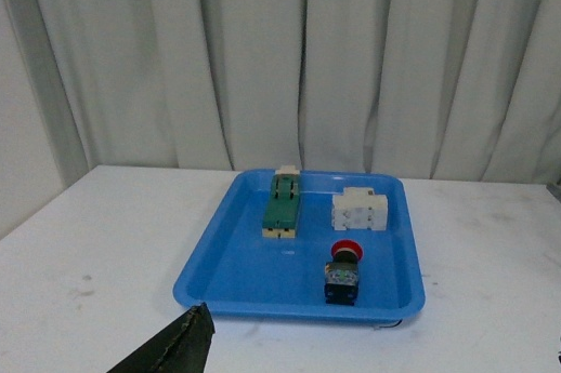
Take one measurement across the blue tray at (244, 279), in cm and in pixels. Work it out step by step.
Actual size ≈ 26.0 cm
Opposite edges: (200, 238), (415, 252)
Size in pixels = √((415 − 200)² + (252 − 238)²) = 215 px
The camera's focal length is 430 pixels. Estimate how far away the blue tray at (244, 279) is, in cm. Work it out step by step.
Distance = focal length × actual size / size in pixels = 430 × 26.0 / 215 = 52.0 cm
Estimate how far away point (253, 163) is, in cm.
74.5
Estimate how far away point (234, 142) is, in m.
0.72
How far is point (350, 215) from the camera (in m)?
0.60
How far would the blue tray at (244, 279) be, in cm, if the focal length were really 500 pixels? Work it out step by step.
Distance = focal length × actual size / size in pixels = 500 × 26.0 / 215 = 60.5 cm
